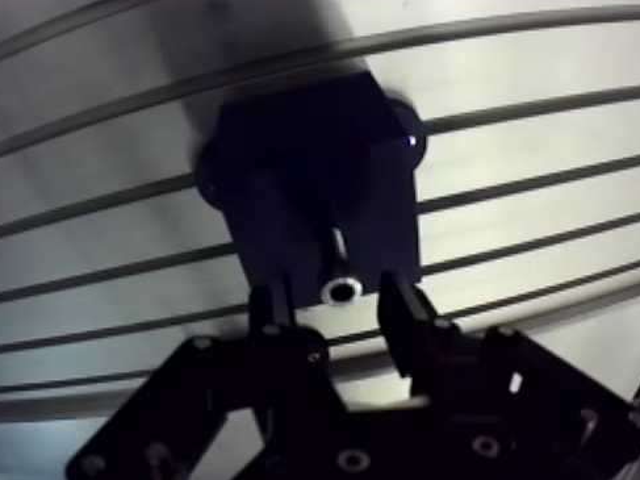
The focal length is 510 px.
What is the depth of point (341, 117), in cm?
19.5
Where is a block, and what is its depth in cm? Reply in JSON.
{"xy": [284, 161], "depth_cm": 18.0}
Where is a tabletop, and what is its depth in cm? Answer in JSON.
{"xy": [560, 161], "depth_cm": 25.1}
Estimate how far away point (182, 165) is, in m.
0.255
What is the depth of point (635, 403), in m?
0.434
